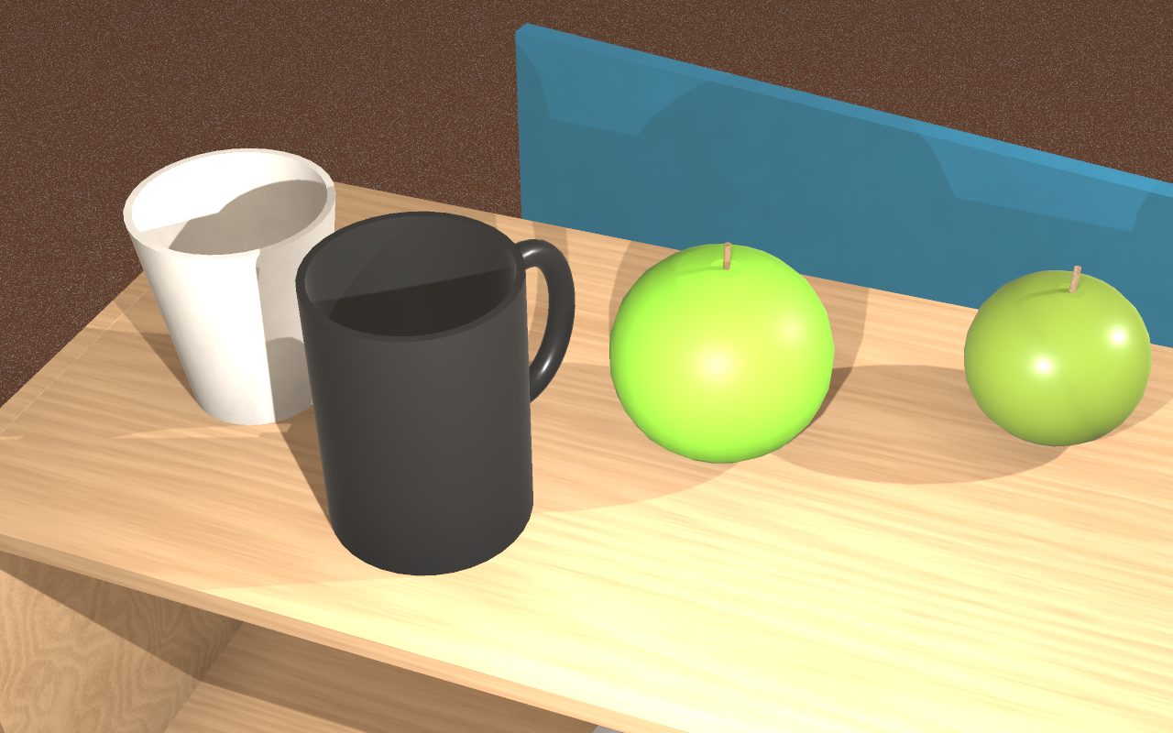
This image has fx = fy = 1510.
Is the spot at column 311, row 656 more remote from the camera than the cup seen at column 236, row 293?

yes

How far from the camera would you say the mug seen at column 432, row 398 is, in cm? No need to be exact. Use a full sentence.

Along the camera's viewing axis, the mug seen at column 432, row 398 is 48 cm out.

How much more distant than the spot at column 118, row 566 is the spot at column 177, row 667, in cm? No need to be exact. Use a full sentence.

From the camera, the spot at column 177, row 667 is more distant than the spot at column 118, row 566 by 23 cm.

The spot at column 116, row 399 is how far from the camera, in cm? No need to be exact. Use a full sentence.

The photo places the spot at column 116, row 399 at a depth of 60 cm.

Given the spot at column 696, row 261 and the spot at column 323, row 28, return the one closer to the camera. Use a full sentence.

Of the spot at column 696, row 261 and the spot at column 323, row 28, the shallower in depth is the spot at column 696, row 261.

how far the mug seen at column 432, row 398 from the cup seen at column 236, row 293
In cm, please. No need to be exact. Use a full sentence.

The distance from the mug seen at column 432, row 398 to the cup seen at column 236, row 293 is 10 cm.

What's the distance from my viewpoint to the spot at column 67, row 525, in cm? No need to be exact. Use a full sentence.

The camera is separated from the spot at column 67, row 525 by 55 cm.

